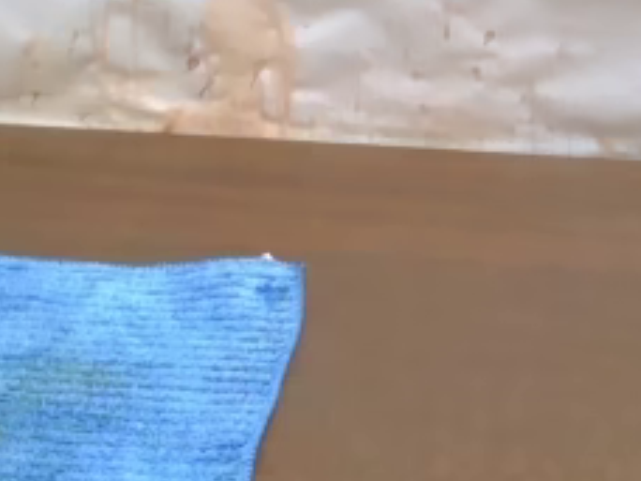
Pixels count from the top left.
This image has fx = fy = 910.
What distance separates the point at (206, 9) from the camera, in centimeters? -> 60.4cm
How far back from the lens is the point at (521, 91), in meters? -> 0.604m
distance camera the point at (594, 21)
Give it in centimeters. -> 57.8cm
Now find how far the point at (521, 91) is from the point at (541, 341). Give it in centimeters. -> 23.0cm
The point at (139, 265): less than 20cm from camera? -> no
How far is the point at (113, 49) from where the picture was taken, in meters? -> 0.622m
